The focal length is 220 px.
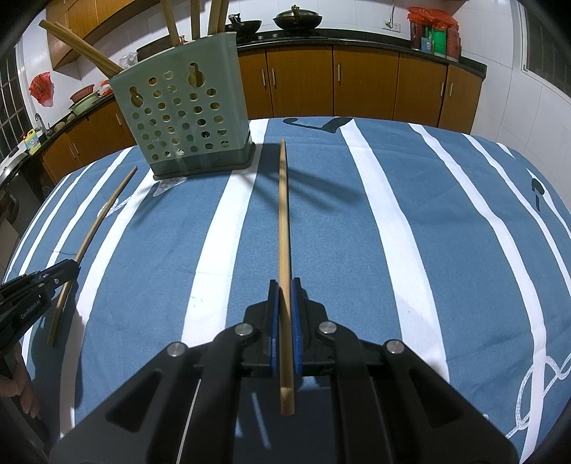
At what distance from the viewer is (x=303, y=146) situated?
244mm

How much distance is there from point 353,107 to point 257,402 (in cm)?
146.2

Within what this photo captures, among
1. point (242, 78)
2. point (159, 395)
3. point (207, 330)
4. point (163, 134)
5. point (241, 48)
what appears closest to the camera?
point (159, 395)

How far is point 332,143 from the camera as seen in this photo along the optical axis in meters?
0.247

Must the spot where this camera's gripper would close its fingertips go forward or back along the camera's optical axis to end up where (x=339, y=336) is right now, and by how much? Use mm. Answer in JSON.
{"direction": "back", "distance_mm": 61}

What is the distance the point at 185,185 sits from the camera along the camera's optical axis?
217 millimetres

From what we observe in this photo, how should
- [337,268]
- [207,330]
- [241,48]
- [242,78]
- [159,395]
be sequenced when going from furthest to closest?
[242,78] → [241,48] → [337,268] → [207,330] → [159,395]

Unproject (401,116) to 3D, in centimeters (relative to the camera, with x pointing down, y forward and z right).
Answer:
(-77.7, 116.6, 78.7)

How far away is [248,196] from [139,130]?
0.486ft

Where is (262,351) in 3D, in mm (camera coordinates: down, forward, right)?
(39, 65, -7)

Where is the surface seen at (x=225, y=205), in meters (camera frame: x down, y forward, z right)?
(-0.024, 0.188, -0.052)

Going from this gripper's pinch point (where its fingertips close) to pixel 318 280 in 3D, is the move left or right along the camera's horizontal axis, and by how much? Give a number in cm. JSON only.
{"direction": "right", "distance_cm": 2.0}

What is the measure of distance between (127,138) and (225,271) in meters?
1.800

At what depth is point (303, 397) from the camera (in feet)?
0.293

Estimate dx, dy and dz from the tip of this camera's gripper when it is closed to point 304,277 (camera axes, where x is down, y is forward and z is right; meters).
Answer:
(-0.009, 0.007, 0.012)

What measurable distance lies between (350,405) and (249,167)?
22.2cm

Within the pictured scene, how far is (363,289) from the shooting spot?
0.126 metres

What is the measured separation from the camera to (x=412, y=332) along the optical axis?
10.3 centimetres

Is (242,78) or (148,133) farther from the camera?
(242,78)

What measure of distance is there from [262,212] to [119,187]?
222 mm

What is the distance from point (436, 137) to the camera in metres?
0.263

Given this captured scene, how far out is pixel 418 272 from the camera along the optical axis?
0.419ft

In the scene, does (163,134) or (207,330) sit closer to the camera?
(207,330)

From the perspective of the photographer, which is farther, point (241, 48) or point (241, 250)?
point (241, 48)

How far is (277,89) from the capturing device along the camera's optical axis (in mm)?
1103

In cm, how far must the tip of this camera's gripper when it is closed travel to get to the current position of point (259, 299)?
1.6

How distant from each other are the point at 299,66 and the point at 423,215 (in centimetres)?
124.6
